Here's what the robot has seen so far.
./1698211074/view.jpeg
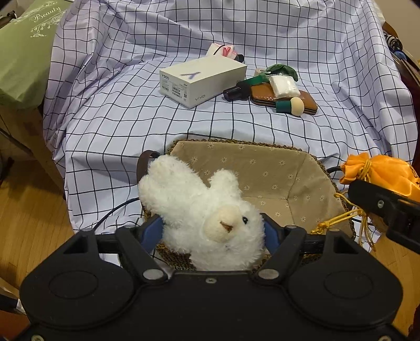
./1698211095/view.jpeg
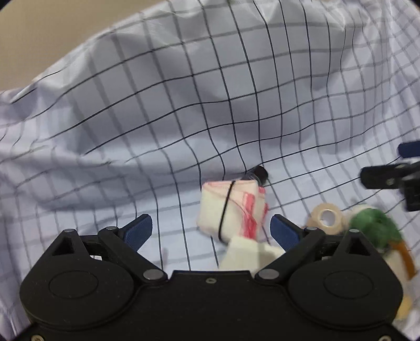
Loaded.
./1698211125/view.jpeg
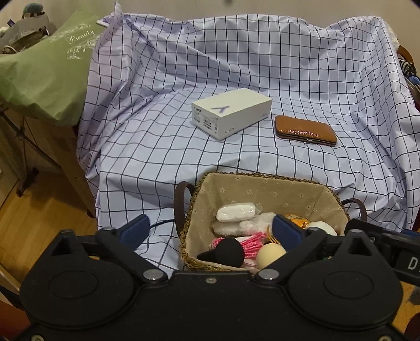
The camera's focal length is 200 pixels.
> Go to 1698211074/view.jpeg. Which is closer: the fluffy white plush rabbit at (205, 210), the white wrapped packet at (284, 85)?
The fluffy white plush rabbit
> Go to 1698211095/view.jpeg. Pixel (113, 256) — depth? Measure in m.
0.071 m
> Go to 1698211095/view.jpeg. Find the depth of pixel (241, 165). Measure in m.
0.307 m
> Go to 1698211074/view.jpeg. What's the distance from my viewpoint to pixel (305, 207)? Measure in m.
0.279 m
